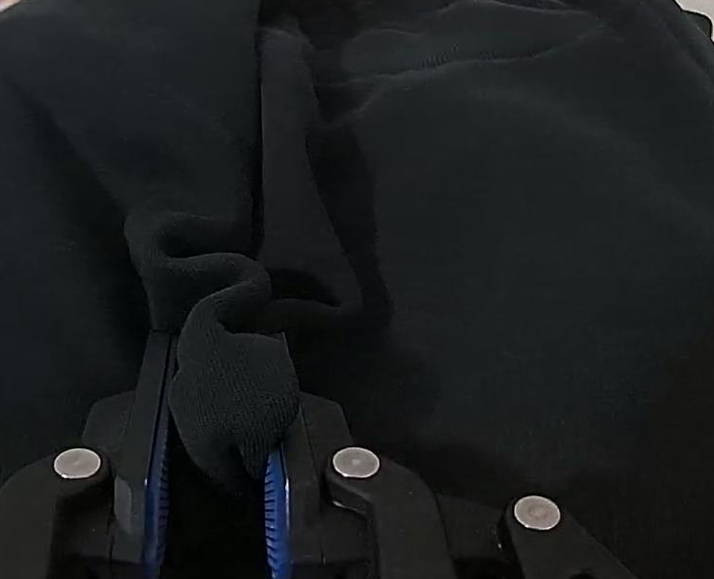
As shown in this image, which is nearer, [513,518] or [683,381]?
[513,518]

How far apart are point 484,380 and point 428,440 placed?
20 millimetres

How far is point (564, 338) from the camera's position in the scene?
14.3 cm

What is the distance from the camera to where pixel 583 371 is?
0.454ft

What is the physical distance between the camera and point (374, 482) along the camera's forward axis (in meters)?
0.081

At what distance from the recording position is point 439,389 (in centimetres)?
13.8

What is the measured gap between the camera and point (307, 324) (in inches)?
5.41

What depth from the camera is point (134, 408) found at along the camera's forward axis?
90 mm

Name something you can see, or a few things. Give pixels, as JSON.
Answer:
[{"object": "garment", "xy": [541, 218]}]

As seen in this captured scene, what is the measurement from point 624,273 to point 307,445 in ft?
0.338

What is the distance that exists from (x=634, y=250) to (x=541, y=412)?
5.4 cm

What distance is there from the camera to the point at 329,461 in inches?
3.34

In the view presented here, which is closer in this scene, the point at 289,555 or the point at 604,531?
the point at 289,555

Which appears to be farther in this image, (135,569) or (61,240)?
(61,240)

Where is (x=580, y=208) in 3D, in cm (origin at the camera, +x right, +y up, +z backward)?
(6.5, 2.1, -16.3)

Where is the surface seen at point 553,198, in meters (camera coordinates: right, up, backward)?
(0.057, 0.024, -0.165)

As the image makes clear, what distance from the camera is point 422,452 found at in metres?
0.129

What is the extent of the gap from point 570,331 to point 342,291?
0.059 meters
